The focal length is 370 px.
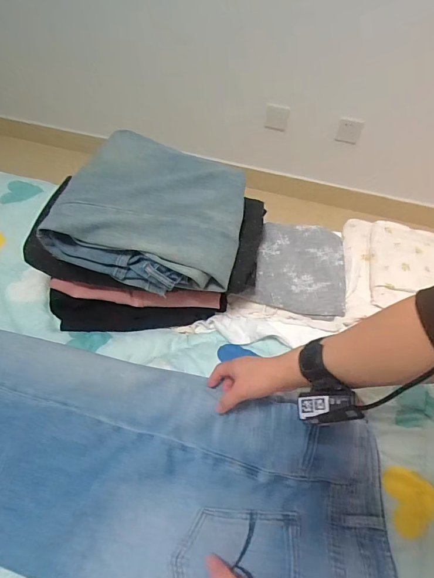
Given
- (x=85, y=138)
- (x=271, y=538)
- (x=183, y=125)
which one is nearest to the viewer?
(x=271, y=538)

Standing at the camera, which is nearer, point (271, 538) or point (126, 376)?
point (271, 538)

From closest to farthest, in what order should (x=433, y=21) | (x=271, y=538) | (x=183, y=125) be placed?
(x=271, y=538)
(x=433, y=21)
(x=183, y=125)

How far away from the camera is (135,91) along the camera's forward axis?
51.04 inches

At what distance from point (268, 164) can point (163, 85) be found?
0.555m

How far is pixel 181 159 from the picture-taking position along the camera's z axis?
65.6cm

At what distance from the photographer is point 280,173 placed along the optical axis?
1.623 metres

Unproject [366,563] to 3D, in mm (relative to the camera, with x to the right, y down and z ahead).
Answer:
(189, 349, 464)

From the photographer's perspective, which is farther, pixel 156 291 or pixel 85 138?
pixel 85 138

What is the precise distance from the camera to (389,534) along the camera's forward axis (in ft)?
1.598

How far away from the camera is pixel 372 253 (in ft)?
2.352

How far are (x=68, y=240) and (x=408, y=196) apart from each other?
4.735 feet

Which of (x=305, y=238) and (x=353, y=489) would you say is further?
(x=305, y=238)

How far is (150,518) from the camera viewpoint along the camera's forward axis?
49.0 centimetres

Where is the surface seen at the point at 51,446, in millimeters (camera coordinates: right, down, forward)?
(-234, 224, 519)

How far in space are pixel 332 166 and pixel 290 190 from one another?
21.0 centimetres

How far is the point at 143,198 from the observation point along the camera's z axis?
23.04 inches

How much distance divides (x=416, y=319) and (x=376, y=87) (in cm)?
113.6

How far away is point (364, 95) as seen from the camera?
1.209 metres

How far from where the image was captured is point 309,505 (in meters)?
0.508

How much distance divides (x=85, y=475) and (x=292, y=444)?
29.0 centimetres

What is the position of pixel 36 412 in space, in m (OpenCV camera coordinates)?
(-0.270, 0.185, 0.546)

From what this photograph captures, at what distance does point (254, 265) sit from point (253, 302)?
89mm
